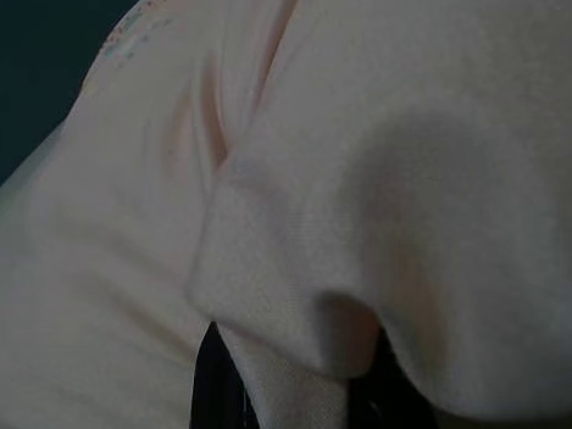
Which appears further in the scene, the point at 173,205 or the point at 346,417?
the point at 173,205

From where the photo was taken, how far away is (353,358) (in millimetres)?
70

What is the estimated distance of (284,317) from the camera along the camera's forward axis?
0.226 feet

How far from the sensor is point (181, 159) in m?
0.129

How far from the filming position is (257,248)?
6.7cm

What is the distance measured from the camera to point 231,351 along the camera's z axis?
7.1cm

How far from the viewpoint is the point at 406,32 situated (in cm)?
6.3

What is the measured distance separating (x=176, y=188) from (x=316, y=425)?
0.076 m

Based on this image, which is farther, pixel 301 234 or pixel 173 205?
pixel 173 205

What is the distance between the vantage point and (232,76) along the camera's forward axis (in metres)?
0.121

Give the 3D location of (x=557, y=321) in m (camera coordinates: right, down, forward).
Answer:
(0.037, 0.014, 0.072)

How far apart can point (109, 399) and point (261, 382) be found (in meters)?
0.053

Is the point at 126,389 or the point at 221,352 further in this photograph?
the point at 126,389

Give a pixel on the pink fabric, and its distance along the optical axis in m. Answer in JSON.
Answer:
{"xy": [346, 199], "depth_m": 0.061}

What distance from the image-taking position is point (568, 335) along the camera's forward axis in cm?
7.0

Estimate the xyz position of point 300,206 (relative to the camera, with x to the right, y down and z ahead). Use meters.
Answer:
(0.002, -0.001, 0.064)

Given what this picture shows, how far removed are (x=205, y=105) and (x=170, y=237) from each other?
35 millimetres
